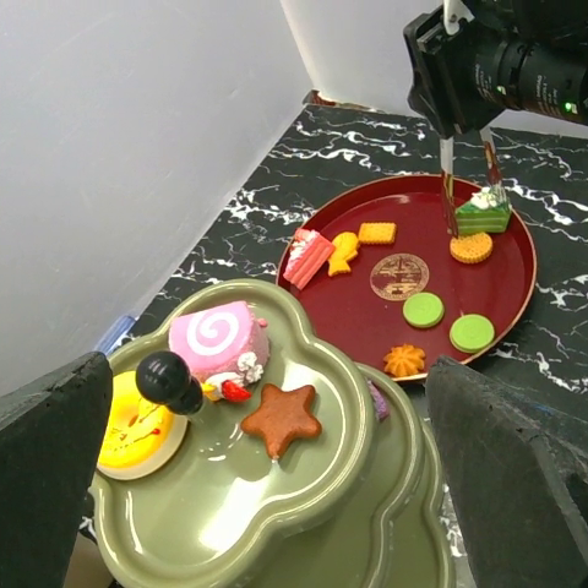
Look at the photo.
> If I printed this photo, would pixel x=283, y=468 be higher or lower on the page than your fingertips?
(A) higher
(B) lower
(B)
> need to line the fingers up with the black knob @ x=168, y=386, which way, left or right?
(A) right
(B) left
(B)
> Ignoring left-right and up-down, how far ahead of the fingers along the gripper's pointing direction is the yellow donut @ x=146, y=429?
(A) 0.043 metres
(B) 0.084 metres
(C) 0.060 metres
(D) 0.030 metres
(C)
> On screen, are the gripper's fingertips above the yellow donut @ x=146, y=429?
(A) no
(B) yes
(B)
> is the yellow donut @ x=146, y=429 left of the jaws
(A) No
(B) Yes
(B)
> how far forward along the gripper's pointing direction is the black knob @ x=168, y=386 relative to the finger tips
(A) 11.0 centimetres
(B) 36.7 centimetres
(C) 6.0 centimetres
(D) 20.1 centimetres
(C)
